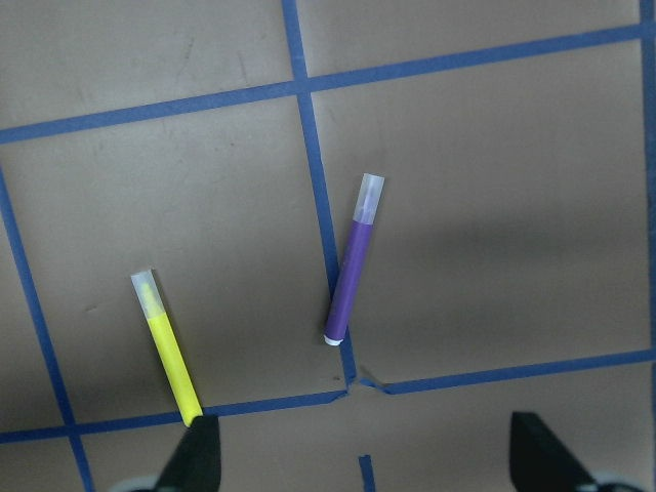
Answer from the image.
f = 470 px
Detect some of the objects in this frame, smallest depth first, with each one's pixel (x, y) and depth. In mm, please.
- purple marker: [371, 187]; 343 mm
- yellow marker: [151, 302]; 363 mm

